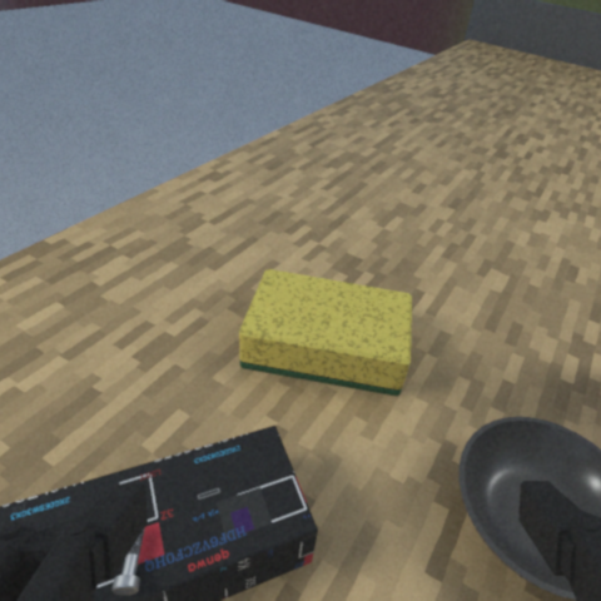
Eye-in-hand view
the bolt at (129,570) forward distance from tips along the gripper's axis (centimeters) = 5
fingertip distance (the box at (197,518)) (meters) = 0.11
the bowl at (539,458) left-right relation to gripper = right
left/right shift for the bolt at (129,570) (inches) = left: 3
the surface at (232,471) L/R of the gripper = left
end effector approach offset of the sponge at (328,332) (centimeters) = 18
